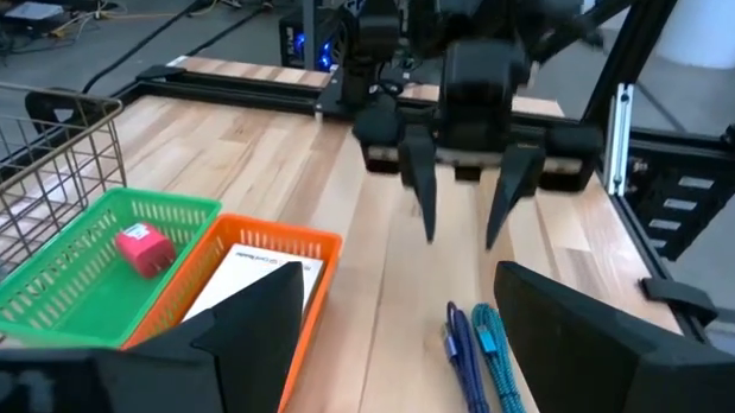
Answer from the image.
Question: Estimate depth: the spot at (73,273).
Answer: The spot at (73,273) sits about 32 centimetres away.

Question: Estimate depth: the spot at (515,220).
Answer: The spot at (515,220) sits about 47 centimetres away.

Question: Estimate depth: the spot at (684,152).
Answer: The spot at (684,152) sits about 61 centimetres away.

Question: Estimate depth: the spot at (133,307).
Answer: The spot at (133,307) sits about 33 centimetres away.

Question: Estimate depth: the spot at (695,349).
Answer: The spot at (695,349) sits about 6 centimetres away.

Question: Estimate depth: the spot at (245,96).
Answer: The spot at (245,96) sits about 66 centimetres away.

